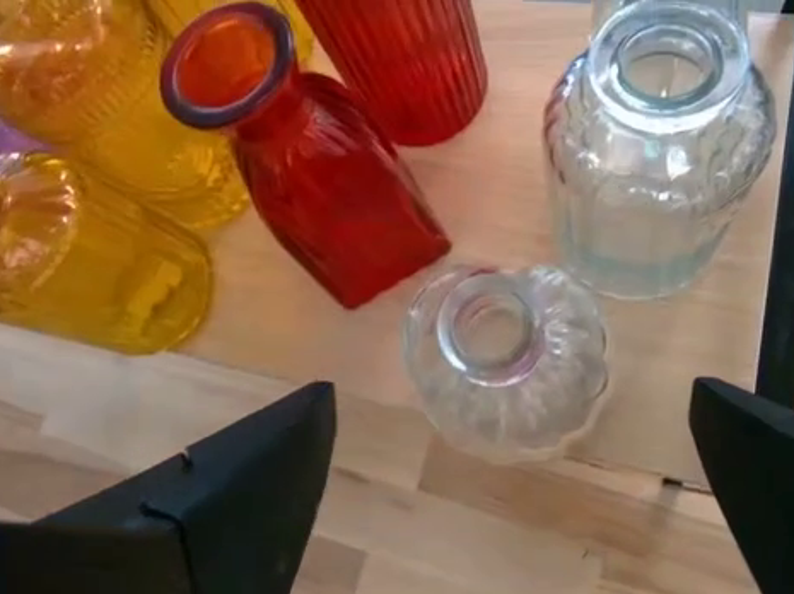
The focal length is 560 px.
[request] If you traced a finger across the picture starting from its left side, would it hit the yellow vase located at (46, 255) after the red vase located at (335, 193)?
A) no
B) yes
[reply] A)
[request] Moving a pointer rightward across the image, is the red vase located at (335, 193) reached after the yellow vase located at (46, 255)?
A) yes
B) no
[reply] A)
